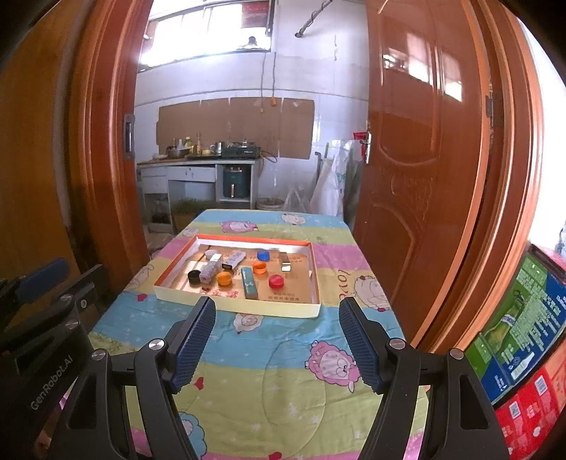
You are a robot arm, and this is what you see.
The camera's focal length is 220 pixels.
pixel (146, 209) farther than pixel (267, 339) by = 67.0 inches
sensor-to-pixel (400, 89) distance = 24.9 inches
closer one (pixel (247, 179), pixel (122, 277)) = Pixel (122, 277)
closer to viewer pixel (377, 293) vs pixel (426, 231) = Pixel (377, 293)
